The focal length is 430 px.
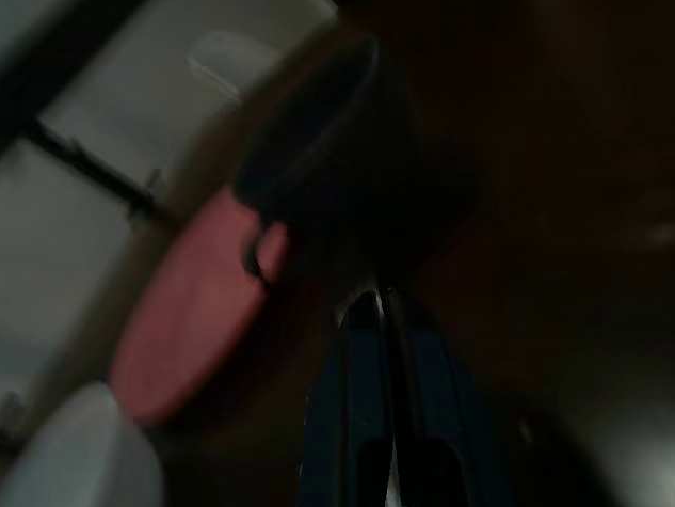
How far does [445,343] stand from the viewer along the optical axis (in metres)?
0.084

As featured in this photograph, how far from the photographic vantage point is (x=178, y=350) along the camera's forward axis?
286 millimetres

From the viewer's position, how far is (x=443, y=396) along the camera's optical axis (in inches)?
2.87

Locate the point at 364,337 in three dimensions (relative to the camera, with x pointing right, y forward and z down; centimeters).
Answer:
(0.5, 8.5, 1.6)

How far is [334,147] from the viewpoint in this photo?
17.8 cm

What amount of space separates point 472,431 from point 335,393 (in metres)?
0.023

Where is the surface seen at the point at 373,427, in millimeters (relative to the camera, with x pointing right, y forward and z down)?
(6, 69, 27)

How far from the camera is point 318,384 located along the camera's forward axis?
0.079m

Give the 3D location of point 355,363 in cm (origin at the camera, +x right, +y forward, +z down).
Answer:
(0.3, 7.9, 2.0)

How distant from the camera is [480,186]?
18.6 cm

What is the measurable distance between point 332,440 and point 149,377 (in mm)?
268

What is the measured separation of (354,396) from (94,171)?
85.6 cm

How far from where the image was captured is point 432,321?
3.55 inches

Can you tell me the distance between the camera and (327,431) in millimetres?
71

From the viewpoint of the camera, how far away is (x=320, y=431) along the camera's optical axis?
7.1cm

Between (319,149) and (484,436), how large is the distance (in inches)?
5.28
